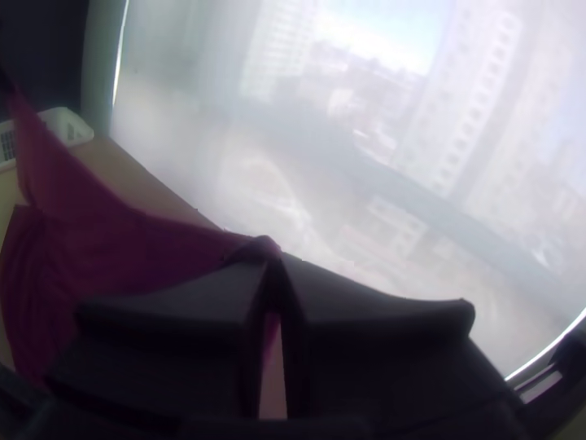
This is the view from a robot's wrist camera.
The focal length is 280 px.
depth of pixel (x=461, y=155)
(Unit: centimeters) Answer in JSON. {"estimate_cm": 50}
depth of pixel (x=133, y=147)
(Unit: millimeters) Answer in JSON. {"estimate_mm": 1033}
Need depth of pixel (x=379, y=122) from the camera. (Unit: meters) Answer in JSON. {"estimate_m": 0.56}
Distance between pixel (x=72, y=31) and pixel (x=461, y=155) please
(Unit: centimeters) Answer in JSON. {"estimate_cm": 189}
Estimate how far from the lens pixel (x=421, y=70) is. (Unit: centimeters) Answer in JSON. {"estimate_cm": 47}
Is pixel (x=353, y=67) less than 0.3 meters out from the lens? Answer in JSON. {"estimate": false}
